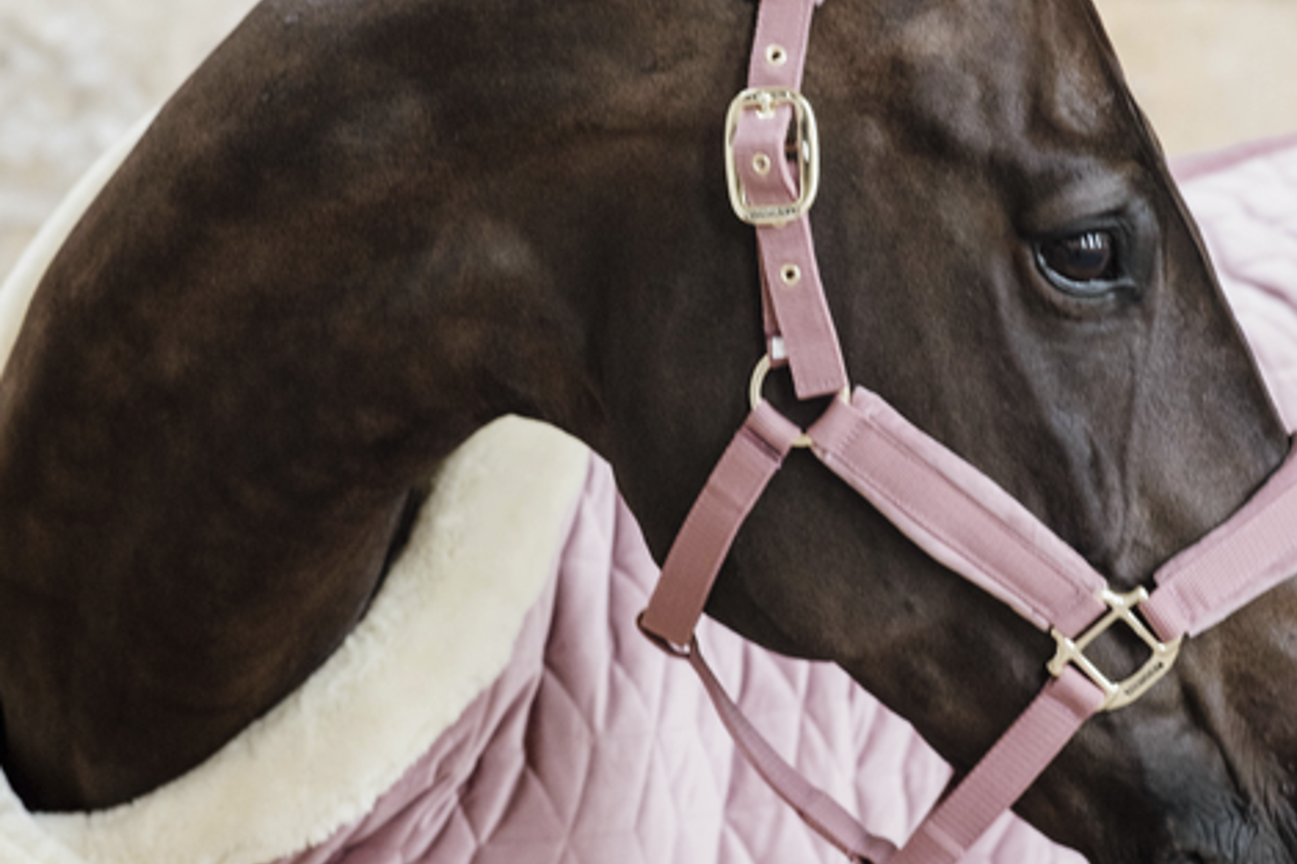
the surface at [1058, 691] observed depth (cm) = 123.4
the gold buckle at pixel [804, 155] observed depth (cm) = 119.3
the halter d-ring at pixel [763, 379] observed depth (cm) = 121.9
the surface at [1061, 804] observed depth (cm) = 127.7
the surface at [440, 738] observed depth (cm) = 139.9
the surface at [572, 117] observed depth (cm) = 122.8
